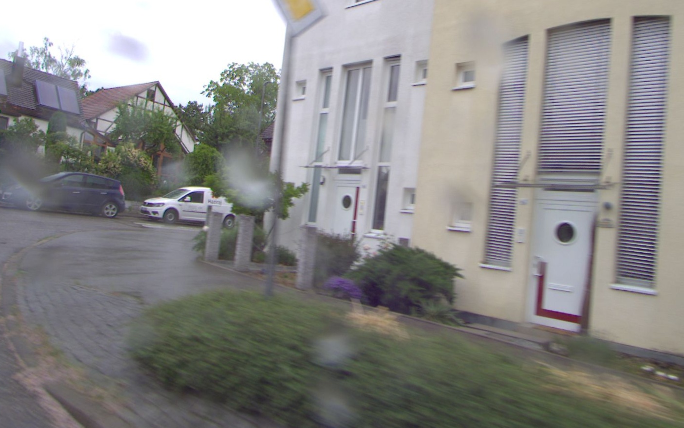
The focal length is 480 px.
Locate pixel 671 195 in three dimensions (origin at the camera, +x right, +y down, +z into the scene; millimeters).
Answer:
(4737, -266, 6946)

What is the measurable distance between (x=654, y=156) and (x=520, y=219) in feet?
7.08

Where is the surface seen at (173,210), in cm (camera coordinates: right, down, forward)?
(-757, -17, 2167)

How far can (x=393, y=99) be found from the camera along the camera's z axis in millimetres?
12451

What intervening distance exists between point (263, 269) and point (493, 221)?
4877mm

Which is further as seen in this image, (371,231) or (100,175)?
(100,175)

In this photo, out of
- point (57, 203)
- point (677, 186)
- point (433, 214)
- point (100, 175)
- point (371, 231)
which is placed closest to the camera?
point (677, 186)

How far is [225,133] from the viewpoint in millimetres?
34523

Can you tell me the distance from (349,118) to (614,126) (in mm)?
6574

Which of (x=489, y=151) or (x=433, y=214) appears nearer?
(x=489, y=151)

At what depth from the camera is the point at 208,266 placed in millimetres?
9064

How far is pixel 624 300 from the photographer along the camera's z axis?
723 centimetres

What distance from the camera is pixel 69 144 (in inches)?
855

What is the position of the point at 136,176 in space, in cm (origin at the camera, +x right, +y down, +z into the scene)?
(-1005, -177, 2354)

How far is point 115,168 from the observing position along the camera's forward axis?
22.7 meters

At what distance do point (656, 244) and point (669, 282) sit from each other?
56 centimetres

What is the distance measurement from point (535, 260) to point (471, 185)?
1.69 metres

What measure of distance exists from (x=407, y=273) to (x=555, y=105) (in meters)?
3.83

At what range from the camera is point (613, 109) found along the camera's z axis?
7.51 m

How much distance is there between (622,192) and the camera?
7383 millimetres

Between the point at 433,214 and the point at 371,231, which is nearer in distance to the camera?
the point at 433,214

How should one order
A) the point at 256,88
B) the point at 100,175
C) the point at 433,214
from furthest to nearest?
the point at 256,88 → the point at 100,175 → the point at 433,214

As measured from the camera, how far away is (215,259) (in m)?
9.64
